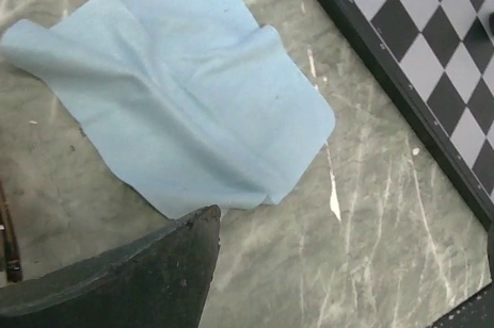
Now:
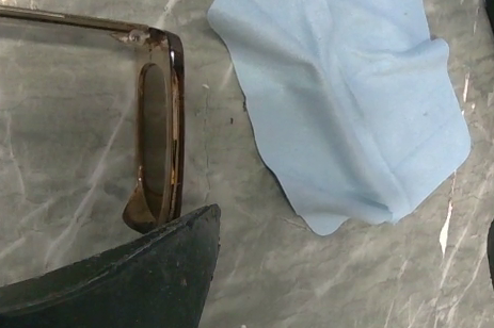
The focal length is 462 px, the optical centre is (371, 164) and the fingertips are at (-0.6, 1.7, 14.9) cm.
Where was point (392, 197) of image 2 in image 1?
[266, 180]
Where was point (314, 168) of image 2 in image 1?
[174, 172]
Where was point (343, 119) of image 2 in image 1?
[187, 120]
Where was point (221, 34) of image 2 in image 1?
[28, 70]
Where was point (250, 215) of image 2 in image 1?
[121, 231]
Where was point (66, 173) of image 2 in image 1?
out of view
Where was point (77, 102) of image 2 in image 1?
out of view
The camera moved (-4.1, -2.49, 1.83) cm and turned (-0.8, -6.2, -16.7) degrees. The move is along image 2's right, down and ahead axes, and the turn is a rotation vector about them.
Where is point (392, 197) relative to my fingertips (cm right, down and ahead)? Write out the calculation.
In image 1: (266, 180)
Lens distortion: small
Without the rotation = (266, 180) rotated by (0.8, 6.2, 16.7) degrees = (318, 150)
Disparity in x = 318 - 392 = -74 px
Pixels from centre = 318 - 371 = -53 px
Depth = (focal length · move right - pixels from centre · move ahead) / disparity = (462 · (-4.1) - (-53) · 1.83) / (-74) = (-1894.2 - (-96.99)) / (-74) = -1797.21 / (-74) = 24.3 cm
Right of the camera = (x - centre x) · depth / focal length = (392 - 371) · 24.3 / 462 = 1.1 cm
Down from the camera = (y - centre y) · depth / focal length = (197 - 164) · 24.3 / 462 = 1.7 cm
From the fingertips = (right, down, depth) - fingertips = (1.1, 1.7, 24.3) - (-0.6, 1.7, 14.9) = (1.7, 0.0, 9.4) cm
Is that point where the fingertips would close? no
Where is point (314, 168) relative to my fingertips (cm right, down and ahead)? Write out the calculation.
In image 1: (174, 172)
Lens distortion: small
Without the rotation = (174, 172) rotated by (0.8, 6.2, 16.7) degrees = (237, 118)
Disparity in x = 237 - 314 = -77 px
Pixels from centre = 237 - 371 = -134 px
Depth = (focal length · move right - pixels from centre · move ahead) / disparity = (462 · (-4.1) - (-134) · 1.83) / (-77) = (-1894.2 - (-245.22)) / (-77) = -1648.98 / (-77) = 21.4 cm
Right of the camera = (x - centre x) · depth / focal length = (314 - 371) · 21.4 / 462 = -2.6 cm
Down from the camera = (y - centre y) · depth / focal length = (168 - 164) · 21.4 / 462 = 0.2 cm
From the fingertips = (right, down, depth) - fingertips = (-2.6, 0.2, 21.4) - (-0.6, 1.7, 14.9) = (-2.0, -1.5, 6.5) cm
Is that point where the fingertips would close? no
